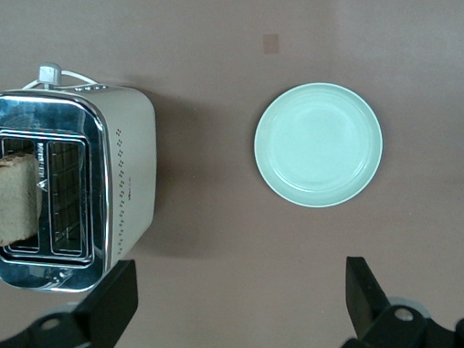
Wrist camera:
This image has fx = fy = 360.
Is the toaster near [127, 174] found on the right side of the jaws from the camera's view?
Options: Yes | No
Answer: No
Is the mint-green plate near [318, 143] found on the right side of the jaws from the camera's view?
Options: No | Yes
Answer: Yes
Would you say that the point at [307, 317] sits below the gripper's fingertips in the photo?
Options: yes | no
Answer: yes
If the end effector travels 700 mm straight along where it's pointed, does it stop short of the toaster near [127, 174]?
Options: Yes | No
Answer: No
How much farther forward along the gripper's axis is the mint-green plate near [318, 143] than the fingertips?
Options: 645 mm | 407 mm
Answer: 407 mm
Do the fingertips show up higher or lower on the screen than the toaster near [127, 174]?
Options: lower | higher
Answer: lower
